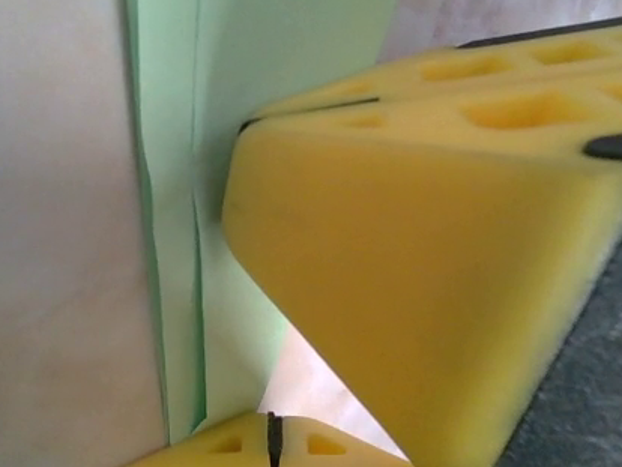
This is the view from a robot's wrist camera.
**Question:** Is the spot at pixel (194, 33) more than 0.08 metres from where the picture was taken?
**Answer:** no

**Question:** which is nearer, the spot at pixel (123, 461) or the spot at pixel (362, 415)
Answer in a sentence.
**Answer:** Comparing the spot at pixel (123, 461) and the spot at pixel (362, 415), the smaller distance from the camera belongs to the spot at pixel (123, 461).

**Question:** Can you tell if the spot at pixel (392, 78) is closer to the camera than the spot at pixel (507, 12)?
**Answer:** yes

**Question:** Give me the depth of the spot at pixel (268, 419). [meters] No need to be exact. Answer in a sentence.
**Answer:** The distance from the camera to the spot at pixel (268, 419) is 0.09 metres.

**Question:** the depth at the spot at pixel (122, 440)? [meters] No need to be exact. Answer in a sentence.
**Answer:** The spot at pixel (122, 440) lies at roughly 0.07 metres from the camera.

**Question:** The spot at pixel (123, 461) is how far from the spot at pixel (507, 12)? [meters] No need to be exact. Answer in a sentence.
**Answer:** The straight-line distance between the spot at pixel (507, 12) and the spot at pixel (123, 461) is 0.12 metres.

